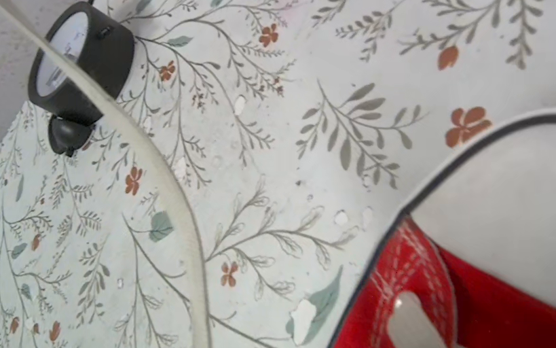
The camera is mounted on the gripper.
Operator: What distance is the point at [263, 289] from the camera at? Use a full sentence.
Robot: The z-distance from the camera to the point at [263, 289] is 21.2 cm.
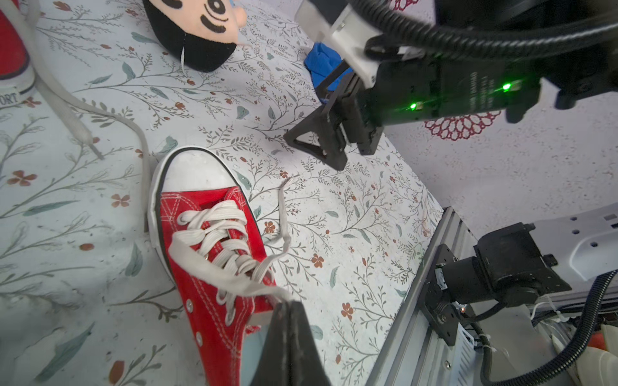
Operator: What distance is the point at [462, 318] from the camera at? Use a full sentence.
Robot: The z-distance from the camera to the point at [462, 318] is 35.2 cm.
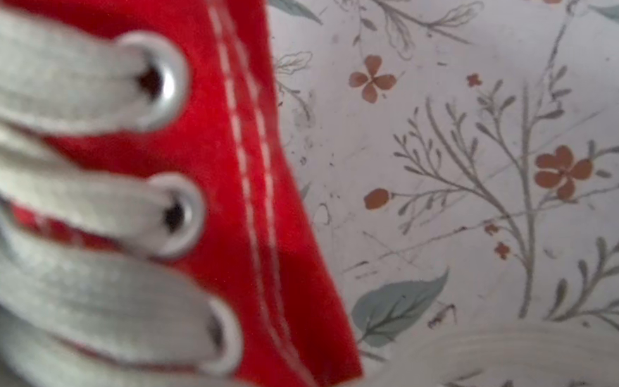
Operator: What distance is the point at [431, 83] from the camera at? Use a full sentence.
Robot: The z-distance from the camera to the point at [431, 83] is 14.7 cm.
